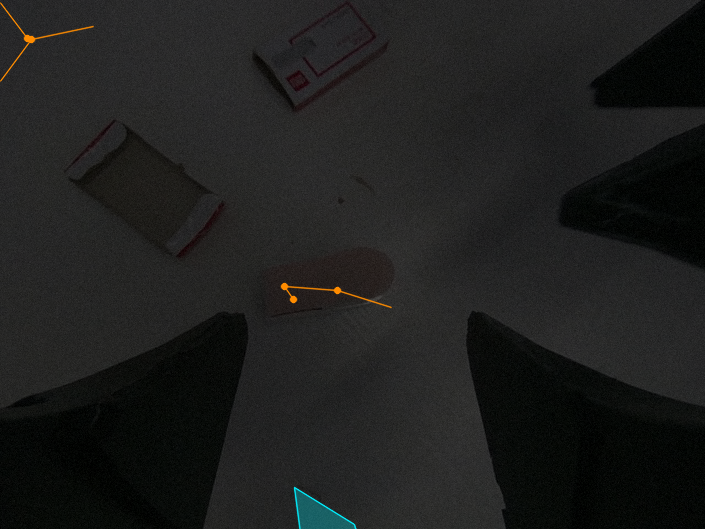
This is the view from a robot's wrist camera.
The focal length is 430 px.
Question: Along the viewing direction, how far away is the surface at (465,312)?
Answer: approximately 238 millimetres

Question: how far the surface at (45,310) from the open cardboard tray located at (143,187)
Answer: approximately 78 millimetres

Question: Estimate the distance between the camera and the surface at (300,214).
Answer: approximately 236 millimetres

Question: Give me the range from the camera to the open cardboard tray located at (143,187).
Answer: approximately 228 millimetres

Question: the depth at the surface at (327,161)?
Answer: approximately 242 millimetres

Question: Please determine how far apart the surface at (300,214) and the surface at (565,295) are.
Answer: approximately 157 millimetres

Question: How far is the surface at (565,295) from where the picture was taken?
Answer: approximately 245 millimetres

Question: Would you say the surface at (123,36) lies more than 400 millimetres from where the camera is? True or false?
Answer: false

